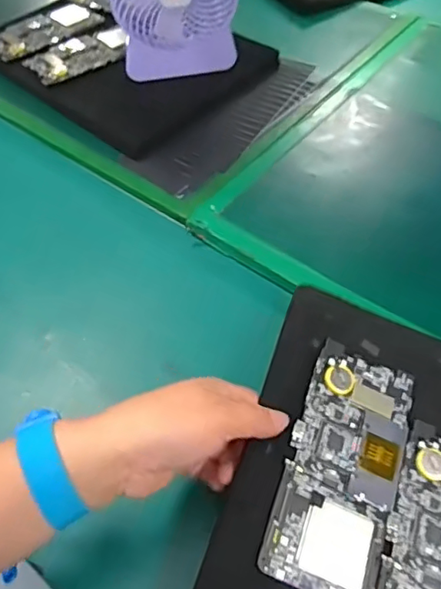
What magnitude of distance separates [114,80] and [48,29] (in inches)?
5.66

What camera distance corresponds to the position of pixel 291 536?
1.150 feet

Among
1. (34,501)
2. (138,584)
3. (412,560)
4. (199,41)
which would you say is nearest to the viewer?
(34,501)

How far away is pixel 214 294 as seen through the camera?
810mm

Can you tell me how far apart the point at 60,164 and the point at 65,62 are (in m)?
0.14

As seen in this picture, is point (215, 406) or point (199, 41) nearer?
point (215, 406)

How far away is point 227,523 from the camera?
1.151 ft

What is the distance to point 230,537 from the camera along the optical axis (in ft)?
1.14

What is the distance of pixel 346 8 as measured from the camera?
2.590 ft

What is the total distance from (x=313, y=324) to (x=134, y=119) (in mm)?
374

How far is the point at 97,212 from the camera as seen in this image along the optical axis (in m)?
0.78

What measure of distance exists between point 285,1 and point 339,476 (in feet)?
2.24

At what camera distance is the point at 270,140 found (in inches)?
24.26

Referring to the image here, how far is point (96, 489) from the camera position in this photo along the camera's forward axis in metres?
0.32

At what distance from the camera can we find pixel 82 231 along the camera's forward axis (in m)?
0.79

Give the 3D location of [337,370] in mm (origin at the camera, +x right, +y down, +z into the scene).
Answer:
(82, 53, 398)

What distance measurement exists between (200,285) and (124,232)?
0.442 feet

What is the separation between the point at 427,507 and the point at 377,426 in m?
0.06

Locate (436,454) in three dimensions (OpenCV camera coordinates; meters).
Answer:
(0.145, 0.107, 0.385)

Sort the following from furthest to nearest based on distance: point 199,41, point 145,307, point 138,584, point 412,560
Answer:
point 145,307, point 199,41, point 138,584, point 412,560

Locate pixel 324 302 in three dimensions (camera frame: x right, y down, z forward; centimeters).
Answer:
(7.9, 0.5, 42.4)

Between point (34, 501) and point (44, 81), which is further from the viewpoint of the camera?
point (44, 81)

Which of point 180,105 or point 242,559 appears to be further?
point 180,105
